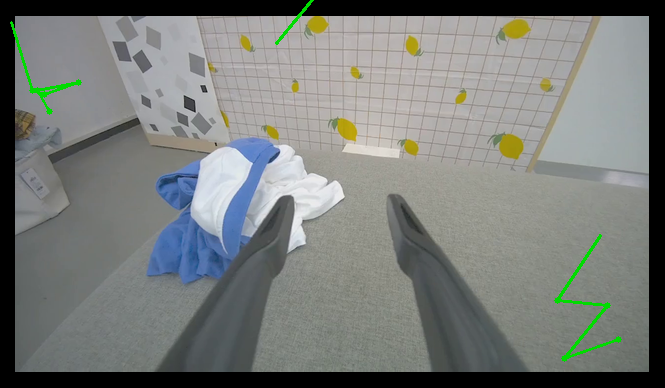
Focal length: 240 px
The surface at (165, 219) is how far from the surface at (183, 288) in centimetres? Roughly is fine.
It comes to 78 cm.
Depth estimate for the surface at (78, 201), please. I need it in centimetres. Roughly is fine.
Around 98 cm.
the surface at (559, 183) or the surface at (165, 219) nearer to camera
The surface at (559, 183) is closest.
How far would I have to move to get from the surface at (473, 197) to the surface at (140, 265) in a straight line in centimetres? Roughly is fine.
approx 44 cm
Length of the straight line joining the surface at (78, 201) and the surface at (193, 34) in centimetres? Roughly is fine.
Just about 85 cm.
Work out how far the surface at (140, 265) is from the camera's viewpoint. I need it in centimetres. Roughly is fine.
That's 28 cm.
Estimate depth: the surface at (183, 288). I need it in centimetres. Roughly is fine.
25 cm or so.
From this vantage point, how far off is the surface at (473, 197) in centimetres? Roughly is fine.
I'd say 34 cm.
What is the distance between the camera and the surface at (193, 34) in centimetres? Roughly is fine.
Estimated at 91 cm.
